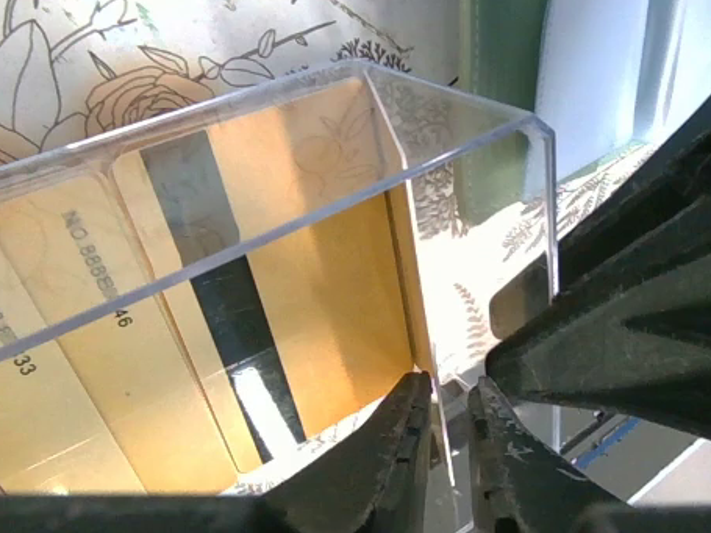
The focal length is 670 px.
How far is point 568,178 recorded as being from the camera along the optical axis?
0.193 meters

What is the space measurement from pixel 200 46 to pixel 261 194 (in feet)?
0.122

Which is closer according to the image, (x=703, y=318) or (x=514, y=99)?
(x=703, y=318)

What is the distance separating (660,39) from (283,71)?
0.376 feet

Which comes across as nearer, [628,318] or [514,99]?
[628,318]

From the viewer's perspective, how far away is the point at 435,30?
168 millimetres

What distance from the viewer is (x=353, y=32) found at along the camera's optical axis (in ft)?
0.519

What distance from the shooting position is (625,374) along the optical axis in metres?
0.129

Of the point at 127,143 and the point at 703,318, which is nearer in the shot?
the point at 703,318

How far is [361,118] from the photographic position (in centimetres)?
14.3

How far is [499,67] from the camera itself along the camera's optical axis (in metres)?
0.161

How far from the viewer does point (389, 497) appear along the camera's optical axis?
79 millimetres

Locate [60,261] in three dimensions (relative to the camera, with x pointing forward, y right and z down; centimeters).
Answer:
(11.9, -4.8, -0.1)

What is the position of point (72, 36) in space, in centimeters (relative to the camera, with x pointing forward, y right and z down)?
(13.3, -5.1, -4.2)

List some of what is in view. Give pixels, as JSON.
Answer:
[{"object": "clear box", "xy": [182, 124]}]

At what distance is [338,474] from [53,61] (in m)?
0.094

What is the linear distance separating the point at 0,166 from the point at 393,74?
0.081 m

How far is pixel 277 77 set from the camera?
154 mm
